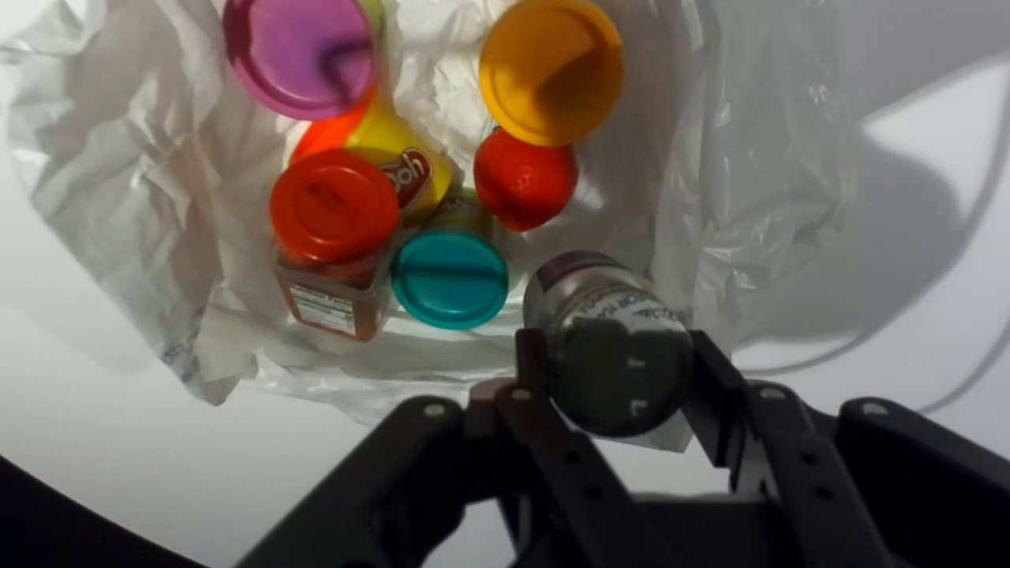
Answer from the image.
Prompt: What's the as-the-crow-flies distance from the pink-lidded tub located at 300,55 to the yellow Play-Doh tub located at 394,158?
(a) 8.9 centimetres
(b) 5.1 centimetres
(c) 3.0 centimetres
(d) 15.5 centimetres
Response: (b)

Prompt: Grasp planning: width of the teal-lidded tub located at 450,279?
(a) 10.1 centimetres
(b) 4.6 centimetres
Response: (b)

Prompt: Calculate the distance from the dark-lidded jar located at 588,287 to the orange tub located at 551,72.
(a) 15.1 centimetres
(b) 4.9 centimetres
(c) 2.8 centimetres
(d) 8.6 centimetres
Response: (d)

